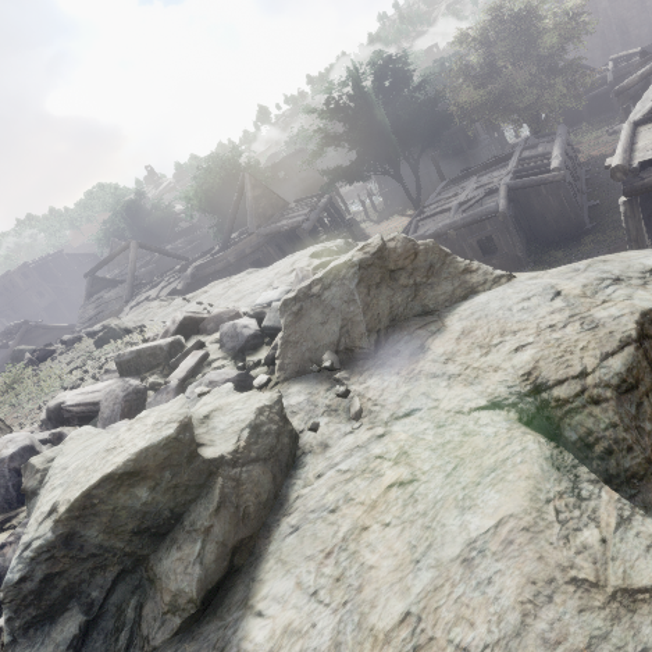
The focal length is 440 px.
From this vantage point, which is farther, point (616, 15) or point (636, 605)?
point (616, 15)

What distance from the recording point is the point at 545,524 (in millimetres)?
1423

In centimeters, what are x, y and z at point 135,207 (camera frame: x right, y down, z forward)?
(-2598, -1644, 6241)

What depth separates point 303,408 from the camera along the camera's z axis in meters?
2.97

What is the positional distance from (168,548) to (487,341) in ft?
5.96

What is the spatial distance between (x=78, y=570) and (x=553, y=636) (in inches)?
72.9

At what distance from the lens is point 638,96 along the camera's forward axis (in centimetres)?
1967

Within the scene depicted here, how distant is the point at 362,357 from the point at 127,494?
155cm

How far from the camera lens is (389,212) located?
4335 centimetres

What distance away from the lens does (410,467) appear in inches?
76.7

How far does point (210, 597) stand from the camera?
1861mm

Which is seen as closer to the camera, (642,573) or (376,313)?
(642,573)

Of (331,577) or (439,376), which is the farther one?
(439,376)

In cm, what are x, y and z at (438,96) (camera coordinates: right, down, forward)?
(870, -1766, 3264)

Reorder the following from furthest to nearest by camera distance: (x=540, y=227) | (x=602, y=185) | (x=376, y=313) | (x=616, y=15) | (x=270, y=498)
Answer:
(x=616, y=15) → (x=602, y=185) → (x=540, y=227) → (x=376, y=313) → (x=270, y=498)

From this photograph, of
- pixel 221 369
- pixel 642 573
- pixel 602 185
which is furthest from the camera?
pixel 602 185

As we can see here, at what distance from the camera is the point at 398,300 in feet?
10.3

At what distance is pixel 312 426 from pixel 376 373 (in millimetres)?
520

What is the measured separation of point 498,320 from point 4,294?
72246 mm

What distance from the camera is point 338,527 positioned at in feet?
6.16

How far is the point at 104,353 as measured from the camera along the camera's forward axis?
9724 mm

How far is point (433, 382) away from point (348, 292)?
103 centimetres

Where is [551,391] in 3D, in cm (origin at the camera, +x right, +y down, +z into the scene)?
(101, 29, 194)
